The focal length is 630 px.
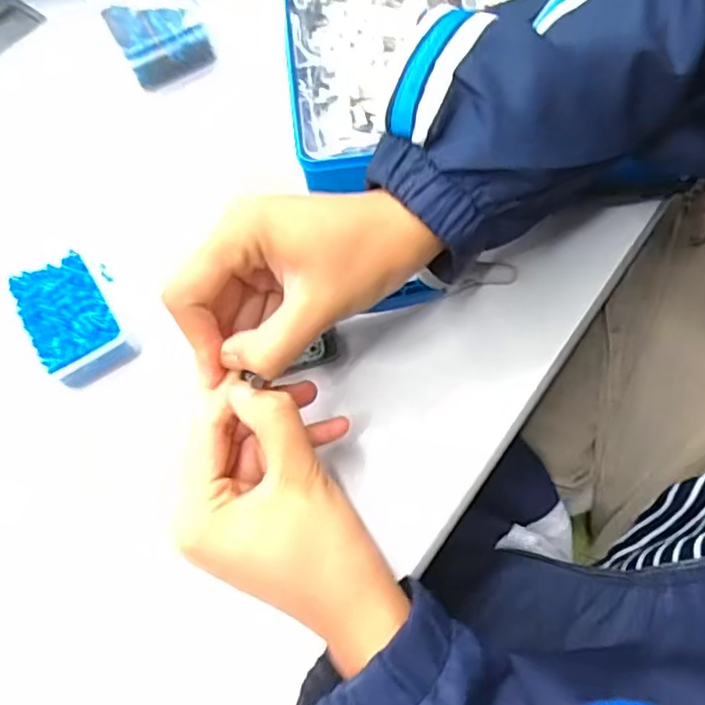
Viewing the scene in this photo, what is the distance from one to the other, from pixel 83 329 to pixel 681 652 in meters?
0.33

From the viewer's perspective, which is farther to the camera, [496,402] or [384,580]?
[496,402]

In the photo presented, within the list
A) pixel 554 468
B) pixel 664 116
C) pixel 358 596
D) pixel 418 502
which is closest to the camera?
pixel 358 596

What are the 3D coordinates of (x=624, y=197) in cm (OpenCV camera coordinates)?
(17.3, -9.8, 38.4)

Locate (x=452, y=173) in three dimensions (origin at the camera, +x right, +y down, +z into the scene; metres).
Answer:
(0.045, -0.080, 0.275)

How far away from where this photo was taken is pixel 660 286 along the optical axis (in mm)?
475

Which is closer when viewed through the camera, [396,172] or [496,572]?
[396,172]

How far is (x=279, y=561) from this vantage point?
25.9 centimetres

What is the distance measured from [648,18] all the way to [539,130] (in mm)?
76

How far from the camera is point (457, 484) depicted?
376 millimetres

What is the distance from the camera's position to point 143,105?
452 mm

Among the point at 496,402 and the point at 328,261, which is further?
the point at 496,402

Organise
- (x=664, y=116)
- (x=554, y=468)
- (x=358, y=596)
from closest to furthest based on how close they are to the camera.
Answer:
(x=358, y=596) → (x=664, y=116) → (x=554, y=468)

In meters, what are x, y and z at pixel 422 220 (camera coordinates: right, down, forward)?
(0.032, -0.059, 0.280)

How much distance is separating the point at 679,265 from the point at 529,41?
0.27 metres

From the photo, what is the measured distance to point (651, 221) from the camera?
39.3 cm

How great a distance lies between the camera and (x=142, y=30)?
0.44 meters

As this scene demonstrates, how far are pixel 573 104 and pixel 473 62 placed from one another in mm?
50

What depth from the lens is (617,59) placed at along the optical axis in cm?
27.6

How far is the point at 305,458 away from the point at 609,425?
33.6 centimetres

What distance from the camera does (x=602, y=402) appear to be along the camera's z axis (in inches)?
20.31

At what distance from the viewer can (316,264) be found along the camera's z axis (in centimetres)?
27.1
